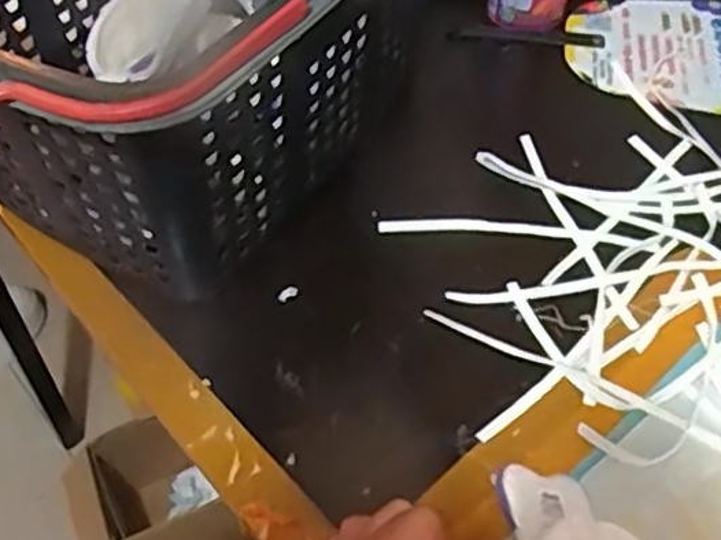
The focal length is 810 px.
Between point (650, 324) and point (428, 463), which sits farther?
point (650, 324)

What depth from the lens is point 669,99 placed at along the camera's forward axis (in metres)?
0.63

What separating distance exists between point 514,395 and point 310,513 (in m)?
0.13

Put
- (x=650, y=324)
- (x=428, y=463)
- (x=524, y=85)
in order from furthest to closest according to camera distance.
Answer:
(x=524, y=85), (x=650, y=324), (x=428, y=463)

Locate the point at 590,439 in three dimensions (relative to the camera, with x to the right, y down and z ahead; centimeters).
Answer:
(11.7, 8.6, 44.0)

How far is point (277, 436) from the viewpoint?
445 millimetres

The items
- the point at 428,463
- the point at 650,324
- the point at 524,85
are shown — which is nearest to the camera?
the point at 428,463

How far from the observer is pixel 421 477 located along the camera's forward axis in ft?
1.41

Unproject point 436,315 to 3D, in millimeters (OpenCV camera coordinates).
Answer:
(44, 26, 490)

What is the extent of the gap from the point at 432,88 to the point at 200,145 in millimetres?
269

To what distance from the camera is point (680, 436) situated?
0.43 meters

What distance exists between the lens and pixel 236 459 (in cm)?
43.7

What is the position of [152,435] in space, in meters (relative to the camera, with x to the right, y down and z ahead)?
(-0.291, 0.227, 1.135)

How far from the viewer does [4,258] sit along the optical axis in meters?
1.41

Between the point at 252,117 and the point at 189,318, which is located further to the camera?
the point at 189,318

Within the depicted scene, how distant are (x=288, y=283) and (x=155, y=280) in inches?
3.26

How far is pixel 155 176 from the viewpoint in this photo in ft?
1.39

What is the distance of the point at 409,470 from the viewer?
1.413 feet

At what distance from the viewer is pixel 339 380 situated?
0.47 metres

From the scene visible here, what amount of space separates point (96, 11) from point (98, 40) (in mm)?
25

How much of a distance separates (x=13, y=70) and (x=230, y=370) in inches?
8.02

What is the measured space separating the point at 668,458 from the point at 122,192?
1.026 feet

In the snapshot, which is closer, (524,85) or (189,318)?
(189,318)
